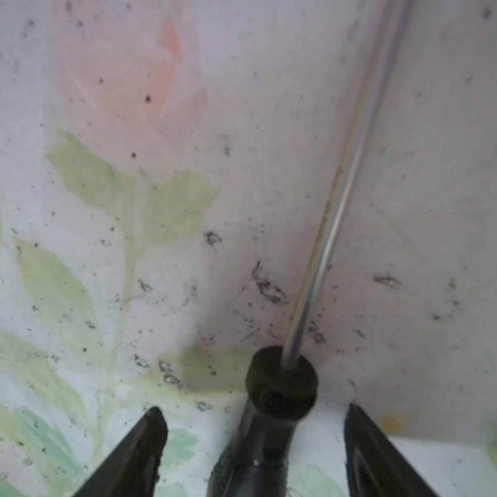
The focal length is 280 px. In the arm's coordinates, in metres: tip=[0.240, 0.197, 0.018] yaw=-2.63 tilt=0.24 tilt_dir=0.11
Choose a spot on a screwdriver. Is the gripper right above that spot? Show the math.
Screwdriver: at (281, 382)
Where the gripper would land: (251, 415)
Error right in the image ≈ 0.010 m
Error up in the image ≈ 0.020 m
Image right, in the arm's axes = (cos(yaw), sin(yaw)) = (cos(-2.63), sin(-2.63)) = (-0.872, -0.490)
Image up, in the arm's axes = (-sin(yaw), cos(yaw)) = (0.490, -0.872)
Move = error right × image right + error up × image up = 0.010 × (-0.872, -0.490) + 0.020 × (0.490, -0.872) = (0.001, -0.022) m
Goal = tip + move = (0.240, 0.197) + (0.001, -0.022) = (0.241, 0.175) m
Distance to move = √(0.001² + (-0.022)²) = 0.022 m
Lined up (within 0.02 m)? 0.022 ≥ 0.02, so no
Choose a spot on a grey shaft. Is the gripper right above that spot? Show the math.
Grey shaft: at (309, 294)
Where the gripper would land: (251, 415)
Error right in the image ≈ 0.017 m
Error up in the image ≈ 0.042 m
Image right, in the arm's axes = (cos(yaw), sin(yaw)) = (cos(-2.63), sin(-2.63)) = (-0.872, -0.490)
Image up, in the arm's axes = (-sin(yaw), cos(yaw)) = (0.490, -0.872)
Move = error right × image right + error up × image up = 0.017 × (-0.872, -0.490) + 0.042 × (0.490, -0.872) = (0.006, -0.045) m
Goal = tip + move = (0.240, 0.197) + (0.006, -0.045) = (0.246, 0.152) m
Distance to move = √(0.006² + (-0.045)²) = 0.045 m
Lined up (within 0.02 m)? 0.045 ≥ 0.02, so no
